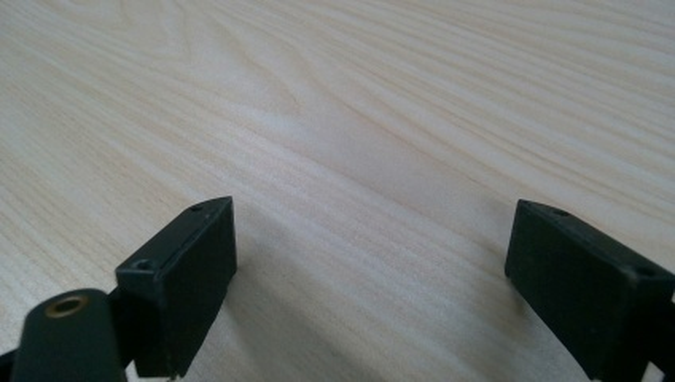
Using depth, how far is the spot at column 473, row 179 from the wood grain at column 366, row 159?
Estimated: 37 millimeters.
In three-dimensional space, how far apart are the spot at column 296, row 288 and the spot at column 54, row 69?
It comes to 140 millimeters.
Depth of the spot at column 54, row 69 minus depth of the spot at column 422, row 209?
I'd say 32 millimeters.
What's the spatial distance between the spot at column 72, row 66 and the spot at column 422, row 209?
Looks like 154 millimeters.
